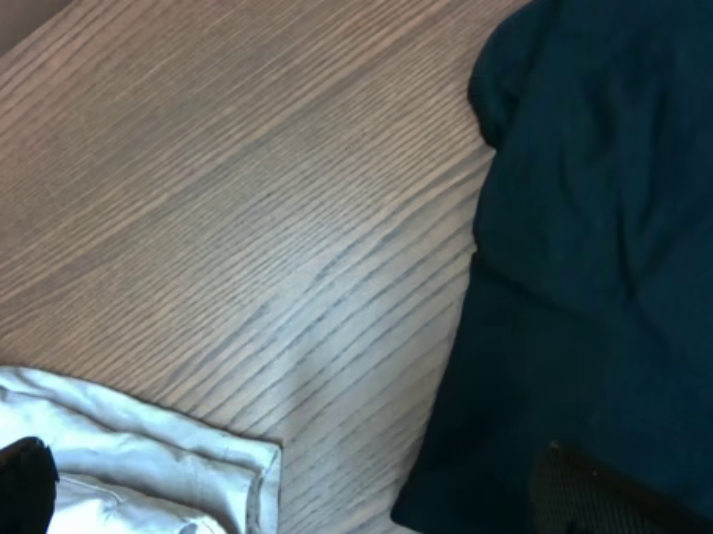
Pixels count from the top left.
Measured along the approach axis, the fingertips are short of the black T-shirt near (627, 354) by fifteen centimetres.
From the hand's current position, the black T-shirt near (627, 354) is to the right.
